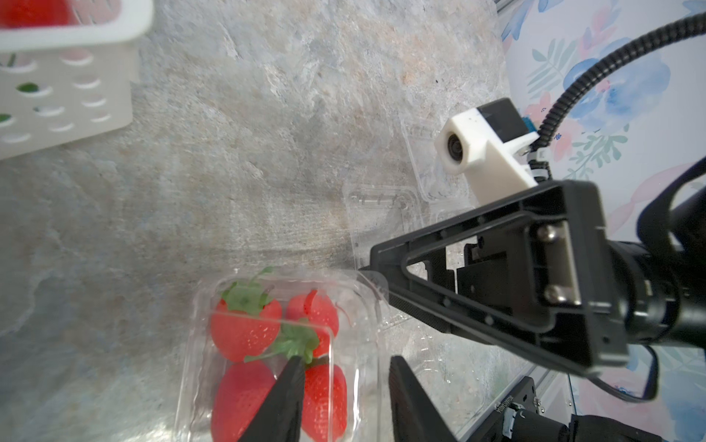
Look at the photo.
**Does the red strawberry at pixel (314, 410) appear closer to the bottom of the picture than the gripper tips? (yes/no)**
Yes.

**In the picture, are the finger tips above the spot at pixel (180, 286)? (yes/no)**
No.

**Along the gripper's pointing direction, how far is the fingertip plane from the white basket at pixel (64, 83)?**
42 mm.

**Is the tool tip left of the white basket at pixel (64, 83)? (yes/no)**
No.

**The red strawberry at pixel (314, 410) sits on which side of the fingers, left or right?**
Left.

